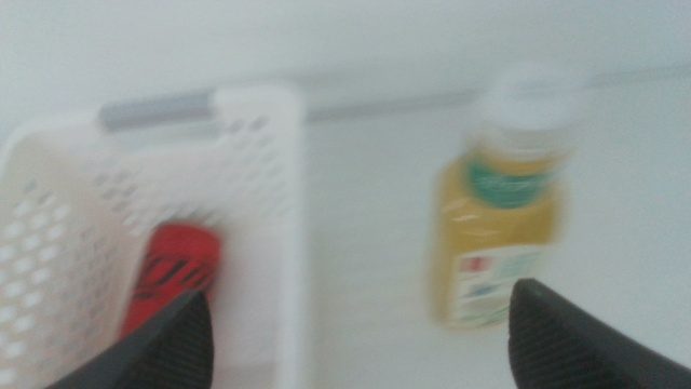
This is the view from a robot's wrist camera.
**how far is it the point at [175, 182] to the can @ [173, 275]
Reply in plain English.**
The actual distance between the point at [175, 182] and the can @ [173, 275] is close to 0.068 metres.

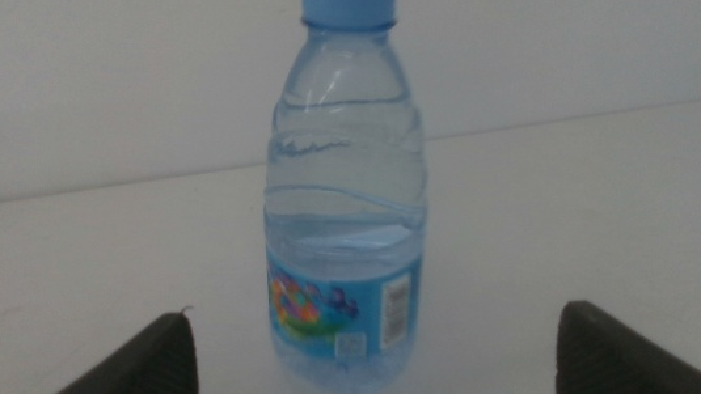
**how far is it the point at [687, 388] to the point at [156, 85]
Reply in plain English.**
The actual distance between the point at [687, 388] and the point at [156, 85] is close to 0.370 metres.

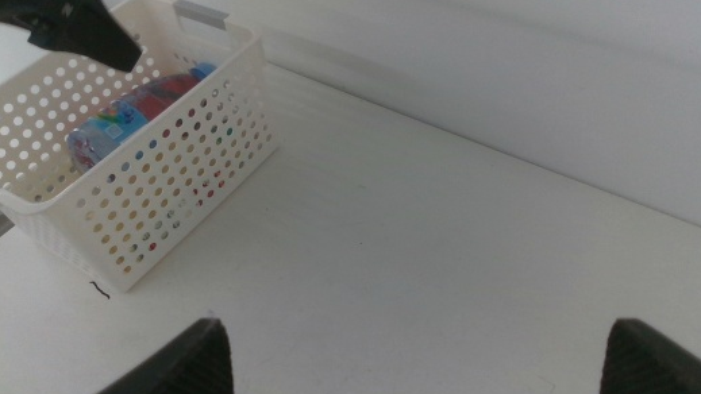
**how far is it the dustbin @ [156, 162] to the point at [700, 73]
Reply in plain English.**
The actual distance between the dustbin @ [156, 162] and the point at [700, 73] is close to 0.447 metres.

